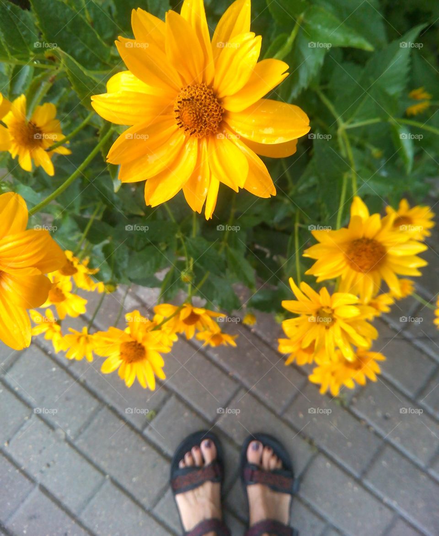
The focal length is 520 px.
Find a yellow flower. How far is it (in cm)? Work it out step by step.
Pixel: (366, 253)
Endpoints: (304, 252), (426, 263)
Apparent span = sqrt((426 - 304)^2 + (263 - 252)^2) = 122 px
Actual span: about 7.5 cm
Distance = focal length * actual span / apparent span = 520 * 7.5 / 122 = 32.0 cm
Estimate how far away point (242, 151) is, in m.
0.248
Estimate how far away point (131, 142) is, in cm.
24.4
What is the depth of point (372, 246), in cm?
32.0
